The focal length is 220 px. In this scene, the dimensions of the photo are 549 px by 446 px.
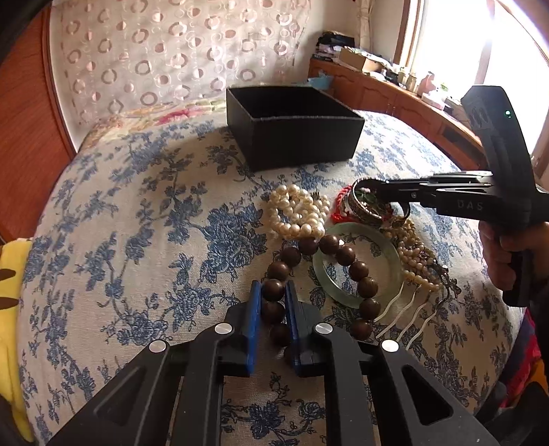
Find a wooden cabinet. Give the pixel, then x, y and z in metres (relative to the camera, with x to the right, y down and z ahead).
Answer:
[396, 91], at (0.841, -0.927, 1.107)

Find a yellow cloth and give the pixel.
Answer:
[7, 310]

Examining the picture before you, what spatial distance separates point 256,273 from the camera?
0.462 ft

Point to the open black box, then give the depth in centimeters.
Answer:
(294, 125), 18.4 centimeters

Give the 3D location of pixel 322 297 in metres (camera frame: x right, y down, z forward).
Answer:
(0.032, 0.049, 0.133)

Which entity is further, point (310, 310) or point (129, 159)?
point (129, 159)

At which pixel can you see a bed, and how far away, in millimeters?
[133, 224], 158 millimeters

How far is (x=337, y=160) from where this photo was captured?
23.8 centimetres

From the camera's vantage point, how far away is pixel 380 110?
129.8 centimetres

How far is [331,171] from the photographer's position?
226mm

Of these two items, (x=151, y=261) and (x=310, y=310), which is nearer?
(x=310, y=310)

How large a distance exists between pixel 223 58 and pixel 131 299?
2.107 meters

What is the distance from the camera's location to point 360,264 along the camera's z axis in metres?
0.130

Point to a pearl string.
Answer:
(297, 212)

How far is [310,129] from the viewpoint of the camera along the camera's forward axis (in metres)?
0.193

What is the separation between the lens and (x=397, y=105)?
3.788 feet

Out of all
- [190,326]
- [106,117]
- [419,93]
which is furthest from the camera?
[106,117]

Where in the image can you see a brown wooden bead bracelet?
(344, 256)

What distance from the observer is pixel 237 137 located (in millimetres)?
237

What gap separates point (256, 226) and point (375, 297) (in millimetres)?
105

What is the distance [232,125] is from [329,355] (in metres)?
0.262

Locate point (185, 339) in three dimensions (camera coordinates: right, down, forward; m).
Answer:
(-0.053, 0.068, 0.106)

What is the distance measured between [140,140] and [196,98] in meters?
1.865
